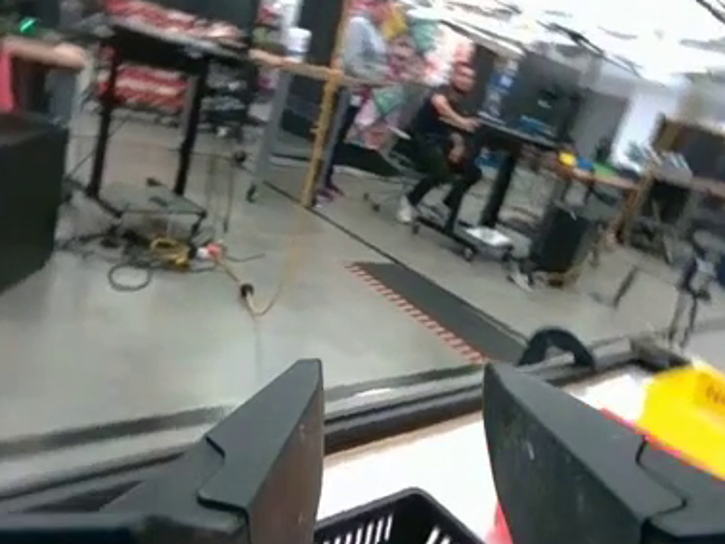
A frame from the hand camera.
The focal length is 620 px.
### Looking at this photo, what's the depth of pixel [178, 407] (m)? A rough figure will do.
Looks like 1.88 meters.

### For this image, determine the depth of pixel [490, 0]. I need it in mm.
5123 millimeters from the camera.

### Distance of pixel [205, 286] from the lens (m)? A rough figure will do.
Pixel [205, 286] sits about 2.80 meters away.

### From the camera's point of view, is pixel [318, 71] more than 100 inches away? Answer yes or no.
Yes.

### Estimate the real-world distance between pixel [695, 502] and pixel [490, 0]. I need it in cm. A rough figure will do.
That's roughly 563 centimeters.

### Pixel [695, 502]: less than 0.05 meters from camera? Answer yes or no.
No.

